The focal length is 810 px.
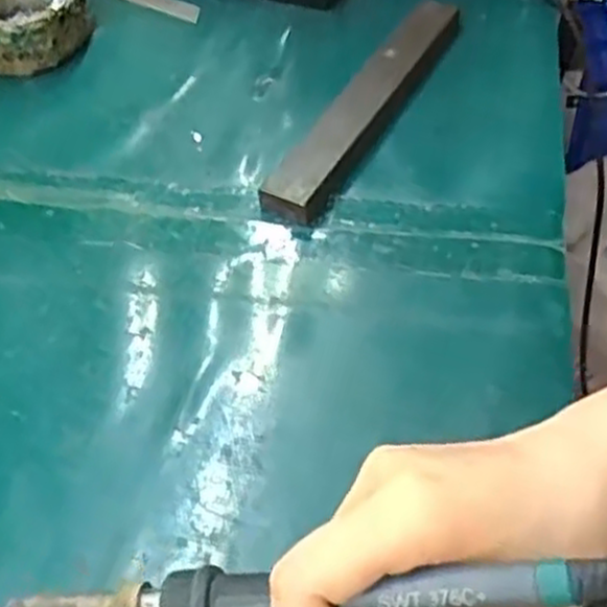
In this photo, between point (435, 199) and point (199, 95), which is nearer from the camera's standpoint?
point (435, 199)

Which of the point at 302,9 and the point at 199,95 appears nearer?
the point at 199,95

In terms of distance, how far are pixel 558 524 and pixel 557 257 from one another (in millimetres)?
183

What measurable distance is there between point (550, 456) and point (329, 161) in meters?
0.216

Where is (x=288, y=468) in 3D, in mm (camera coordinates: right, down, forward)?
(-6, 67, 349)

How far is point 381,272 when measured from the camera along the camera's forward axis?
405 mm

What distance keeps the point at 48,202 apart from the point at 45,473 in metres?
0.163

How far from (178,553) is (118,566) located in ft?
0.075

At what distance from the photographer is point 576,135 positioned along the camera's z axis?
3.347 feet

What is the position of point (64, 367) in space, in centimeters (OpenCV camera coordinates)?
(-11.1, 2.8, 38.8)

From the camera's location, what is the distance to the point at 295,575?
0.237 meters

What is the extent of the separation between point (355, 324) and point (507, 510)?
0.150 metres

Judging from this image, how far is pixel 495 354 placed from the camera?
0.370 m

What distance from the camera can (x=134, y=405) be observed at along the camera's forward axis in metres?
0.371

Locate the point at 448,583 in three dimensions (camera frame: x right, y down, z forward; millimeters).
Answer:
(41, 77, 238)

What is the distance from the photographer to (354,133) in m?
0.460

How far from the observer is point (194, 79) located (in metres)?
0.509

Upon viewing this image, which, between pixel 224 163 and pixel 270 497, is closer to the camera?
pixel 270 497

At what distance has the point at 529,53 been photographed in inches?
19.90

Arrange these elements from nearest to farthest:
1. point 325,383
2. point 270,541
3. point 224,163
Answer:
point 270,541
point 325,383
point 224,163

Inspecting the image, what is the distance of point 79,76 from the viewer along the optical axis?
52.8 centimetres

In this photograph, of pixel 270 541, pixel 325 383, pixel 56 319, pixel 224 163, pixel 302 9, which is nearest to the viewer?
pixel 270 541

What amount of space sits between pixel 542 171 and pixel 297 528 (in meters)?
0.235
